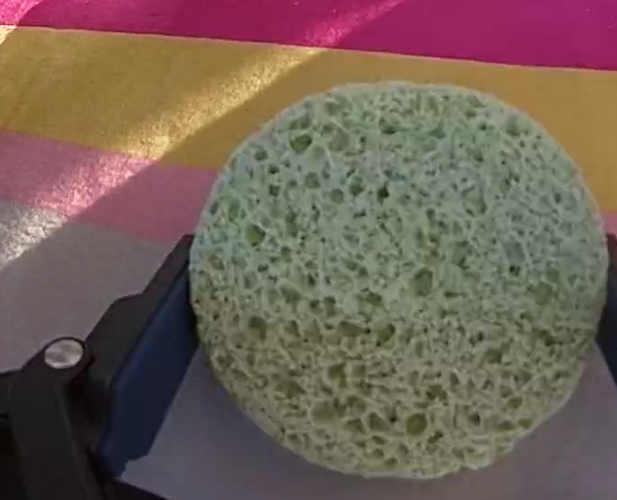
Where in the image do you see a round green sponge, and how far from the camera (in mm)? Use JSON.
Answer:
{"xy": [399, 279], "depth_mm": 99}

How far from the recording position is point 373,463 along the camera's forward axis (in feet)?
0.322

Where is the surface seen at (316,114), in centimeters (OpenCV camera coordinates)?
(0.1, -2.6, 10.6)

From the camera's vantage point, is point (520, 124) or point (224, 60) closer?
point (520, 124)

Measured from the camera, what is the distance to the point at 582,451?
104mm

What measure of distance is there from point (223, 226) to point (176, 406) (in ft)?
0.150

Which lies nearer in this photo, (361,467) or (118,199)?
(361,467)

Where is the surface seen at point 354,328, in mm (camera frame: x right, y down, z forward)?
(8, 14, 100)

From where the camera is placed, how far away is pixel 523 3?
0.149 meters

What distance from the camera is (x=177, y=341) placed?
103 mm

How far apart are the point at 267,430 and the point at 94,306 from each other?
0.059 metres

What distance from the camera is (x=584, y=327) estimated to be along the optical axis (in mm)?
94

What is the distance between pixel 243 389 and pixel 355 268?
32 millimetres

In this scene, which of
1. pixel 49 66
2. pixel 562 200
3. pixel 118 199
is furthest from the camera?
pixel 49 66

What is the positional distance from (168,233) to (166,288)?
39 millimetres

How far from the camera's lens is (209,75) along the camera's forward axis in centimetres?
15.9

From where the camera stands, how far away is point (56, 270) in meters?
0.140

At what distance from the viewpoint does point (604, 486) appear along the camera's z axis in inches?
3.91
